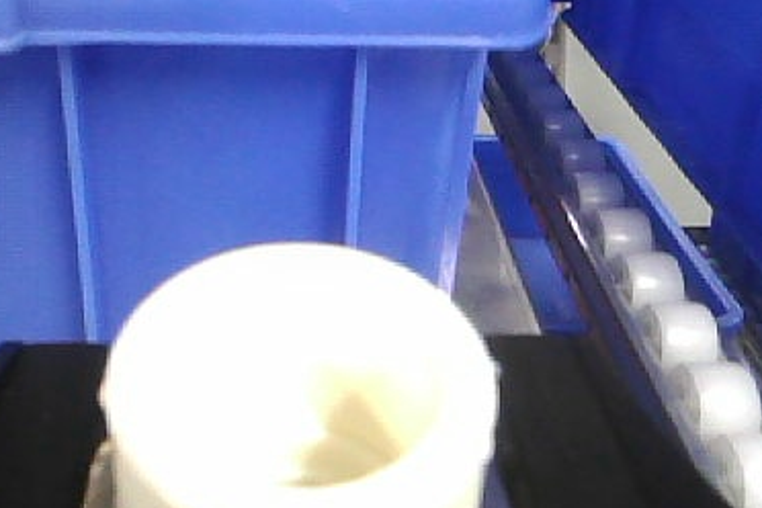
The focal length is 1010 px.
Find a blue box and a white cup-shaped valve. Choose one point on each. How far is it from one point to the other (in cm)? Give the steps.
Blue box: at (35, 17), depth ≈ 21.0 cm
White cup-shaped valve: at (298, 394), depth ≈ 9.3 cm
Gap across the image ≈ 6.9 cm
Depth gap = 21.0 - 9.3 = 11.7 cm
Straight-line distance = √(gap across the image² + depth gap²) = √(6.9² + 11.7²) = 13.6 cm
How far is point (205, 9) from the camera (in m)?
0.21
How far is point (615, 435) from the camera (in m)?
0.09
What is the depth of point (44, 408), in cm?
9.6
